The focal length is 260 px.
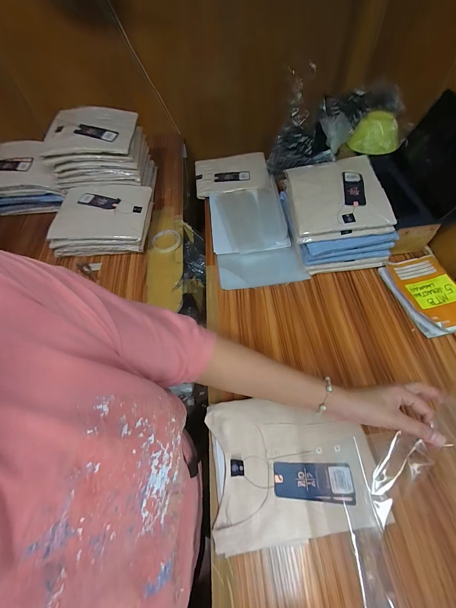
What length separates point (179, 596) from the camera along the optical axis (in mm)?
231

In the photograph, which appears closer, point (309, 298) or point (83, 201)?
point (309, 298)

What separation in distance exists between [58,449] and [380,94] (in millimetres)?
1138

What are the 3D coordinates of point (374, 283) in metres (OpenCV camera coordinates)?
(0.356, -0.049, 0.640)

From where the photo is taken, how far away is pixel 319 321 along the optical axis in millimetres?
610

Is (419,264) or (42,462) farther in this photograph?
(419,264)

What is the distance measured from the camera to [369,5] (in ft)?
2.493

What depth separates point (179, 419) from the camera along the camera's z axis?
27.7 centimetres

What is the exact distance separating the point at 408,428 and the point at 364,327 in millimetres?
295

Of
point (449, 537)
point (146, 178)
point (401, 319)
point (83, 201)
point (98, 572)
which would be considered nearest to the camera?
point (98, 572)

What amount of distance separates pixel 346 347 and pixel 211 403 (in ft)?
1.034

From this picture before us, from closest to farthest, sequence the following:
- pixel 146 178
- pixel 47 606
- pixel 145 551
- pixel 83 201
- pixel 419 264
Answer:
1. pixel 47 606
2. pixel 145 551
3. pixel 419 264
4. pixel 83 201
5. pixel 146 178

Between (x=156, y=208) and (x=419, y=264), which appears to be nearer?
(x=419, y=264)

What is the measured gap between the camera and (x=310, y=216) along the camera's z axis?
62.5 centimetres

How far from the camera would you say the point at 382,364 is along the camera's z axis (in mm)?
554

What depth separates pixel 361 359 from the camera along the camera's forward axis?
56.6 centimetres

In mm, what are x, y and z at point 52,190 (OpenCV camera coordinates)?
(-548, -354, 822)

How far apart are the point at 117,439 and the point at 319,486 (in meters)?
0.358

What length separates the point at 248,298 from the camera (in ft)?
2.222

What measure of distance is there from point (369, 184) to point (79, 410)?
0.728 m

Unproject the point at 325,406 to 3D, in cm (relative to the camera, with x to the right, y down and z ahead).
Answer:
(12.6, 13.2, 34.1)

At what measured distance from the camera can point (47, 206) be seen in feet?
2.854

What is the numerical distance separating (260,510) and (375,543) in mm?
210
